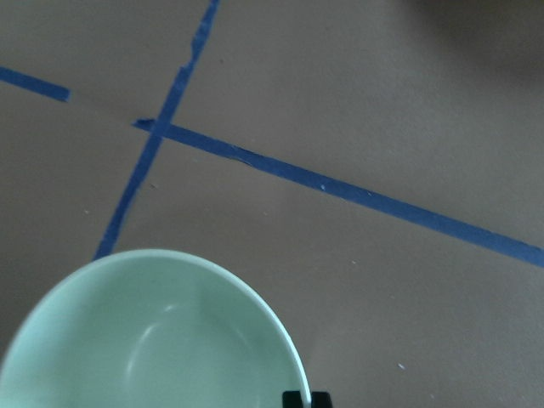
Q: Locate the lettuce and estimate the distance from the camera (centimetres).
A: I can't see the lettuce here.
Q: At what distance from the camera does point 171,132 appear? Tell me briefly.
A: Maybe 25.6 cm.
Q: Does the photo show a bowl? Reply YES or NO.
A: YES
